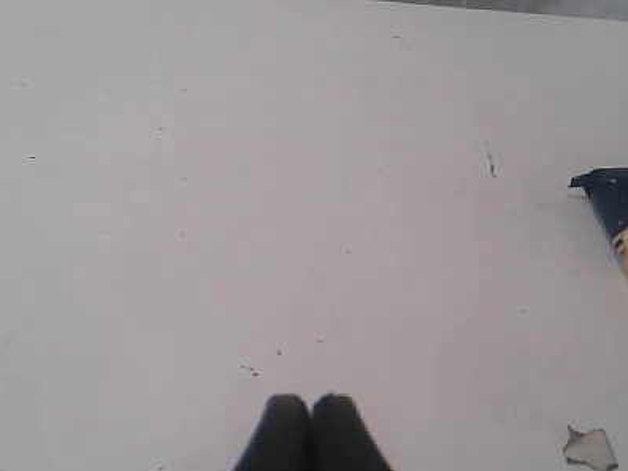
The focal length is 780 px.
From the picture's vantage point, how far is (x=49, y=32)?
59.4 cm

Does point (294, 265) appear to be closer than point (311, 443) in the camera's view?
No

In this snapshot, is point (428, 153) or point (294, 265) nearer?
point (294, 265)

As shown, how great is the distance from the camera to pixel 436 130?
0.517 metres

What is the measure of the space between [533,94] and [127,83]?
0.953ft

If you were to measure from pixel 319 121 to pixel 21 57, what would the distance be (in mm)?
221

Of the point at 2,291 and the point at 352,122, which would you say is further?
the point at 352,122

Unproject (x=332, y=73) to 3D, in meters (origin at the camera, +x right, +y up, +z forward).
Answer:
(0.013, 0.119, 0.577)

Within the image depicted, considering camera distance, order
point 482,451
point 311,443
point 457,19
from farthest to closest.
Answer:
point 457,19
point 482,451
point 311,443

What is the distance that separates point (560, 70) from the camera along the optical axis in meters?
0.613

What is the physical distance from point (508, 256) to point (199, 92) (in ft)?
0.798

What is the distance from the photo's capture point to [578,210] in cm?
45.3

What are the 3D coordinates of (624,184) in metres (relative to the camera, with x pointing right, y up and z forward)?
(0.168, 0.027, 0.429)

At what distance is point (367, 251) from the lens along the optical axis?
405 millimetres

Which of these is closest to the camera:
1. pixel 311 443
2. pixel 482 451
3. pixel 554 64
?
pixel 311 443

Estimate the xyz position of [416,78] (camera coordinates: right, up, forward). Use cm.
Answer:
(7.6, 11.6, 58.1)

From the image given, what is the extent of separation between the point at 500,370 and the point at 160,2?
18.23 inches

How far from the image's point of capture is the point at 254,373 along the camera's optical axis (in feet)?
1.078

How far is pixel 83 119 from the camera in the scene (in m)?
0.491

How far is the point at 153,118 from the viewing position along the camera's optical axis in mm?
500

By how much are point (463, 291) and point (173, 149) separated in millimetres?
197

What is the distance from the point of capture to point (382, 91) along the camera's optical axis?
559mm

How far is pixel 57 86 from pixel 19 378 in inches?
10.55
